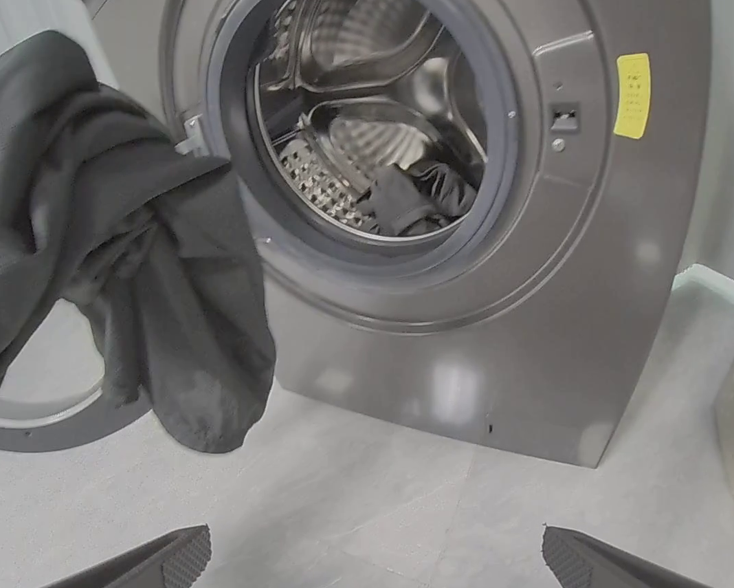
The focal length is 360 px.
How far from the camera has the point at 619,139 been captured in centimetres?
20.6

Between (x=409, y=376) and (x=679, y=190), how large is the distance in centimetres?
37.1

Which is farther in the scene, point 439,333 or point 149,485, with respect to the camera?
point 149,485

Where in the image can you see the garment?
[67, 223]

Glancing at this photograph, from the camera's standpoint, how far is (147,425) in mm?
759

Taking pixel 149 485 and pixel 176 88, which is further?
pixel 149 485

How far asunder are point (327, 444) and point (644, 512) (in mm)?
518

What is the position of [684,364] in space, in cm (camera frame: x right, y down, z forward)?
(59.1, 10.8, 51.6)

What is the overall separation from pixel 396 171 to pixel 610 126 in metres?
0.291

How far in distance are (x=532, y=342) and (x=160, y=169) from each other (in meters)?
0.347

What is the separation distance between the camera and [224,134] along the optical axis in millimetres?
371

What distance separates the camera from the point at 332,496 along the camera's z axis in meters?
0.508

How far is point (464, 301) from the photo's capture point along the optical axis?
1.187 feet

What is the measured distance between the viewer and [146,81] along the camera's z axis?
36.3 centimetres

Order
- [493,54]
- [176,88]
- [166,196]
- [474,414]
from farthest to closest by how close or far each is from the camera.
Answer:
1. [474,414]
2. [176,88]
3. [493,54]
4. [166,196]

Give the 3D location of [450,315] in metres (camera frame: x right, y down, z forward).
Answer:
(0.090, 0.022, 0.381)

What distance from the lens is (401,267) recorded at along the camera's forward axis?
1.248 ft

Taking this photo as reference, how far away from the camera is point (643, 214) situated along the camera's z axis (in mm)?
224
